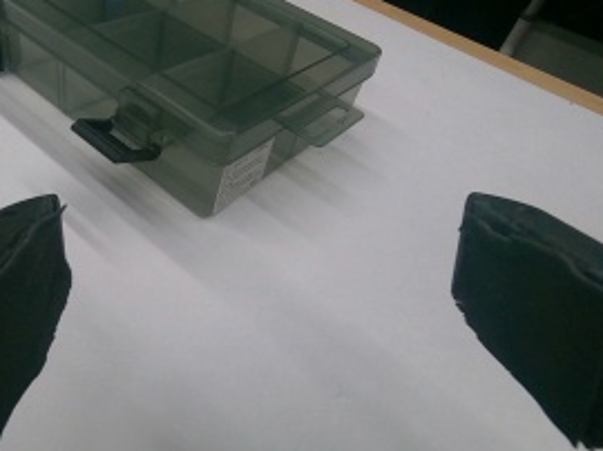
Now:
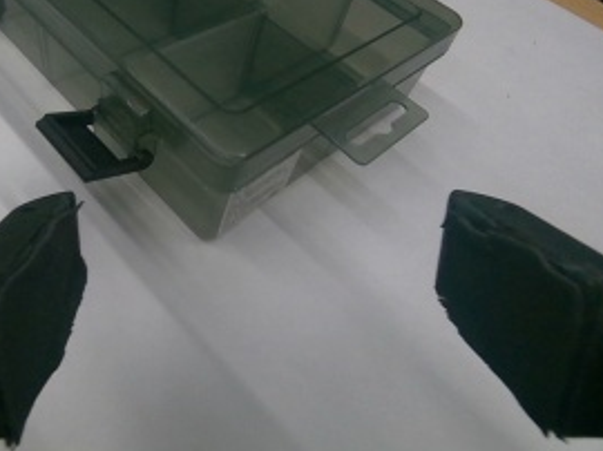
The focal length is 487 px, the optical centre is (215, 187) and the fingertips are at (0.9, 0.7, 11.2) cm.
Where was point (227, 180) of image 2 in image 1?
[222, 154]
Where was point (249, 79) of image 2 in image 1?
[227, 90]
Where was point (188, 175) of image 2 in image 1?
[189, 159]
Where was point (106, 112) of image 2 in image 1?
[122, 118]
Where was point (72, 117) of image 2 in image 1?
[97, 122]
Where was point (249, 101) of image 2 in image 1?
[230, 103]
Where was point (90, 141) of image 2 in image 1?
[112, 137]
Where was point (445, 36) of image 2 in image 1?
[369, 60]
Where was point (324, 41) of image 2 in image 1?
[280, 66]
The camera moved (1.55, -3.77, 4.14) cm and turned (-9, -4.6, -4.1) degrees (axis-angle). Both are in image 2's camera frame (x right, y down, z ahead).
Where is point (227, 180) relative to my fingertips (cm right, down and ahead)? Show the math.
In image 1: (222, 154)
Lens distortion: small
Corrected for the turn = (222, 154) rotated by (9, 4.6, 4.1) degrees = (267, 77)
Shift in y = 77 − 180 = -103 px
Pixels from centre = 77 − 187 = -110 px
Depth = (focal length × move down − pixels from centre × move ahead) ÷ shift = (487 × (-3.77) − (-110) × 4.14) ÷ (-103) = (-1835.99 − (-455.4)) ÷ (-103) = -1380.59 ÷ (-103) = 13.4 cm
Right of the camera = (x − centre x) × depth ÷ focal length = (227 − 215) × 13.4 ÷ 487 = 0.3 cm
Down from the camera = (y − centre y) × depth ÷ focal length = (180 − 187) × 13.4 ÷ 487 = -0.2 cm
From the fingertips = (right, down, depth) − fingertips = (0.3, -0.2, 13.4) − (0.9, 0.7, 11.2) = (-0.6, -0.9, 2.2) cm
Between the fingers? no
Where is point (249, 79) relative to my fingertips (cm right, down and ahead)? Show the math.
In image 1: (227, 90)
Lens distortion: small
Corrected for the turn = (227, 90) rotated by (9, 4.6, 4.1) degrees = (278, 9)
Shift in y = 9 − 79 = -70 px
Pixels from centre = 9 − 187 = -178 px
Depth = (focal length × move down − pixels from centre × move ahead) ÷ shift = (487 × (-3.77) − (-178) × 4.14) ÷ (-70) = (-1835.99 − (-736.92)) ÷ (-70) = -1099.07 ÷ (-70) = 15.7 cm
Right of the camera = (x − centre x) × depth ÷ focal length = (249 − 215) × 15.7 ÷ 487 = 1.1 cm
Down from the camera = (y − centre y) × depth ÷ focal length = (79 − 187) × 15.7 ÷ 487 = -3.5 cm
From the fingertips = (right, down, depth) − fingertips = (1.1, -3.5, 15.7) − (0.9, 0.7, 11.2) = (0.2, -4.2, 4.5) cm
Between the fingers? no
